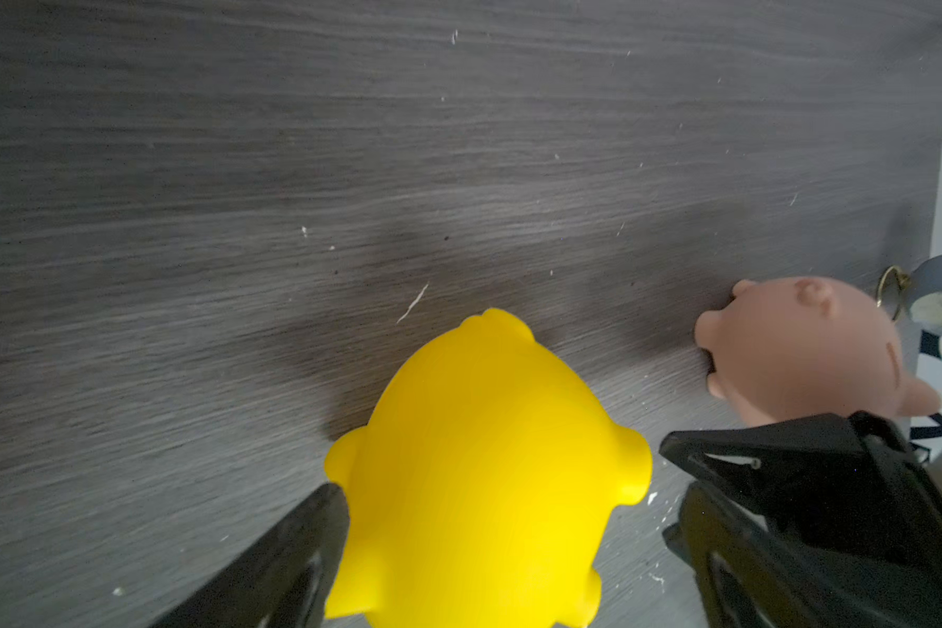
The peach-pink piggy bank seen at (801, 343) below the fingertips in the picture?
no
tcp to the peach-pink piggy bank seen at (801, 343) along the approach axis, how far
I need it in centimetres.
12.0 cm
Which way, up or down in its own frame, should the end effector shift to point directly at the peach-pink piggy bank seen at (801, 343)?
down
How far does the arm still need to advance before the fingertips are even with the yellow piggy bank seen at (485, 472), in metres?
0.007 m
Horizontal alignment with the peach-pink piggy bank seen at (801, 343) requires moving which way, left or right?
right
